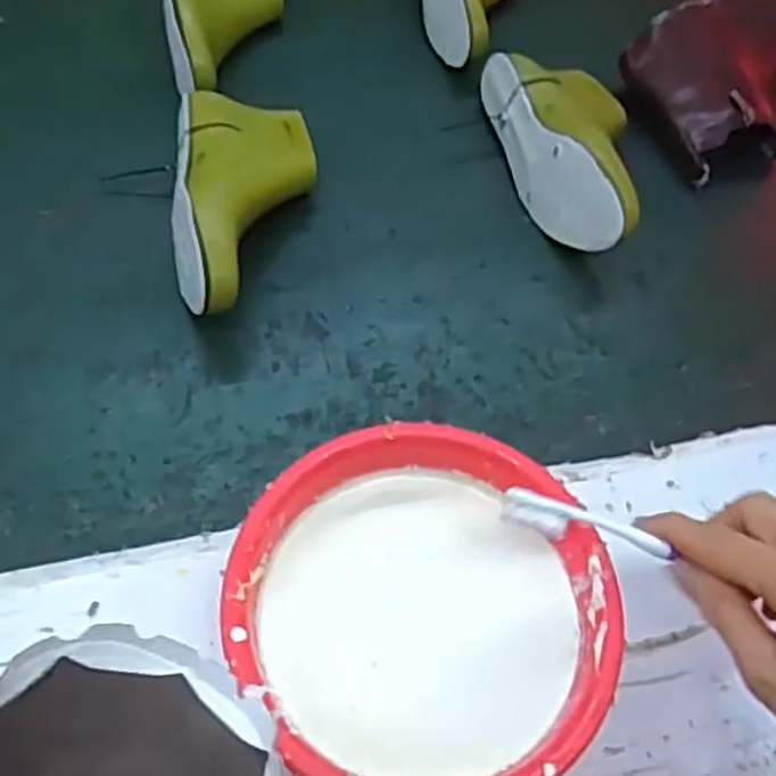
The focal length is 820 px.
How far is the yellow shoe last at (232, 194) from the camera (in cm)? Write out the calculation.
Opposite edges: (216, 92), (199, 315)
Physical span ≈ 17.6 cm
Span in the image = sqrt((216 - 199)^2 + (315 - 92)^2) = 224 px
Distance from the camera = focal length * physical span / span in the image = 820 * 17.6 / 224 = 64.4 cm
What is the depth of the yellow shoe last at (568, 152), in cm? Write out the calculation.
Opposite edges: (517, 53), (595, 253)
Physical span ≈ 18.5 cm
Span in the image = sqrt((595 - 517)^2 + (253 - 53)^2) = 215 px
Distance from the camera = focal length * physical span / span in the image = 820 * 18.5 / 215 = 70.6 cm
